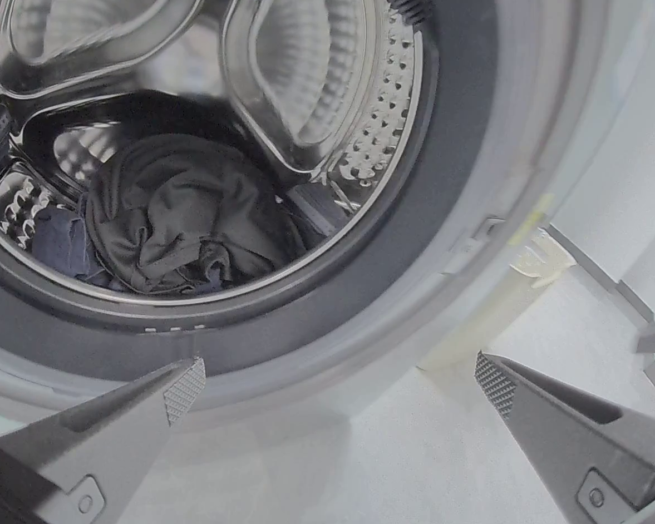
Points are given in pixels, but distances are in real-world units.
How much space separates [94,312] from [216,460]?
34.2 cm

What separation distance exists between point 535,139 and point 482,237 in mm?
78

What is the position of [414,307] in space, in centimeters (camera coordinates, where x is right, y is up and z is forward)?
(7.1, -3.8, 23.4)

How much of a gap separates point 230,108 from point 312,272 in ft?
0.776

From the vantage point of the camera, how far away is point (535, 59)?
95 mm

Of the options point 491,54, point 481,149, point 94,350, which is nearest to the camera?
point 491,54

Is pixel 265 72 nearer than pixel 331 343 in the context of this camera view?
No

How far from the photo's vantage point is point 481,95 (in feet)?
0.352

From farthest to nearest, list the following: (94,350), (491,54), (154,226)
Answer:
1. (154,226)
2. (94,350)
3. (491,54)

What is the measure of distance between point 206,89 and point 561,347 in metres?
1.317

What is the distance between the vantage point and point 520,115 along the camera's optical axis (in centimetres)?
12.0

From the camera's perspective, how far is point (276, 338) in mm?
217

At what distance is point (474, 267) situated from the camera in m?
0.220

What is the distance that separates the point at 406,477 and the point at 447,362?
278mm

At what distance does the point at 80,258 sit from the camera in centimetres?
19.1

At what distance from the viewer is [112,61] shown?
21.8 centimetres

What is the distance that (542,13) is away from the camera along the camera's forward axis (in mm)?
77

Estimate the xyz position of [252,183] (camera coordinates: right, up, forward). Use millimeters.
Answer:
(-76, 77, 276)

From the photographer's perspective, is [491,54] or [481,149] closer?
[491,54]

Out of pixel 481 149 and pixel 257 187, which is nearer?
pixel 481 149

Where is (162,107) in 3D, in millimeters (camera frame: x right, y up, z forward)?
(-199, 178, 285)

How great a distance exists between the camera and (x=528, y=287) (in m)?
0.480

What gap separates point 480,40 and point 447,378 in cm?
72.3
